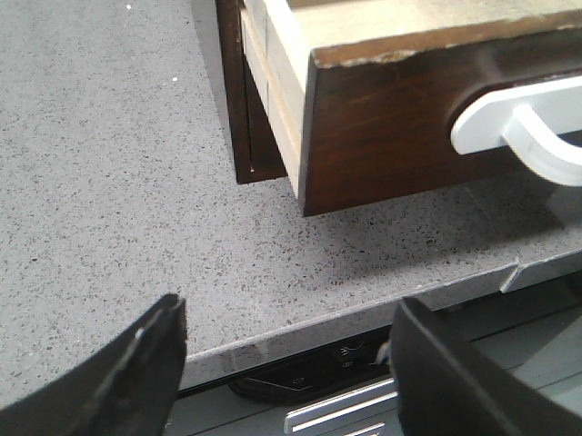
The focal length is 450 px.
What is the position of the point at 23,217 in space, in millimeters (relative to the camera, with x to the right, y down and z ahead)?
(-194, 13, 327)

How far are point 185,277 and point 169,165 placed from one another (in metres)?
0.105

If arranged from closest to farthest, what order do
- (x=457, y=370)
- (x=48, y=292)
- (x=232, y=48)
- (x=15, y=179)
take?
(x=457, y=370) → (x=232, y=48) → (x=48, y=292) → (x=15, y=179)

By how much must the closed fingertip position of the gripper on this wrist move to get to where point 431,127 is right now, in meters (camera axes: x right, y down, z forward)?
(0.053, -0.060, 0.052)

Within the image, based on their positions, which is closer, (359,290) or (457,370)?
(457,370)

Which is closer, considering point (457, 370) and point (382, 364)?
point (457, 370)

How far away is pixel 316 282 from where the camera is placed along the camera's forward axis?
29.9cm

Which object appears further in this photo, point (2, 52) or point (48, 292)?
point (2, 52)

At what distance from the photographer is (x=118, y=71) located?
0.441 meters

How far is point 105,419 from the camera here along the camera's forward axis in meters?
0.065

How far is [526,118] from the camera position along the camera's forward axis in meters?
0.162

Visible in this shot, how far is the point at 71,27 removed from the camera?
0.486 meters

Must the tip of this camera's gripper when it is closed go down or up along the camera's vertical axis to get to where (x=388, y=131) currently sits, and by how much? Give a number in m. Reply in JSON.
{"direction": "up", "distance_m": 0.058}

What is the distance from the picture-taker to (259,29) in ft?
0.696

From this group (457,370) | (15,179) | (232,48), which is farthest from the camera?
(15,179)

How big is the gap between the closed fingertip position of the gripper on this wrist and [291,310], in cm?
17.4

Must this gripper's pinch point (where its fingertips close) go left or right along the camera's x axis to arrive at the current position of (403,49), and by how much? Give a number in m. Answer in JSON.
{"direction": "right", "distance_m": 0.035}

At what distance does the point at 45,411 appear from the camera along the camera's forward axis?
2.53 inches

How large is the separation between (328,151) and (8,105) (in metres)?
0.364

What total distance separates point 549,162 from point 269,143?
0.652 ft

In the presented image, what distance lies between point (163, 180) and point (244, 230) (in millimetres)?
81

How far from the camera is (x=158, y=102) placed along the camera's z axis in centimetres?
41.2

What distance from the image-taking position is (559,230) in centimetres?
32.5

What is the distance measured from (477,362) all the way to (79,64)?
0.464 m

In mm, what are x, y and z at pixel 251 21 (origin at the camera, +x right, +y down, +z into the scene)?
(-21, -93, 233)

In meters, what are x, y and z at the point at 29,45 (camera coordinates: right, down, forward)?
(-0.269, -0.158, 0.464)

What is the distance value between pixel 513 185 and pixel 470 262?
3.31 inches
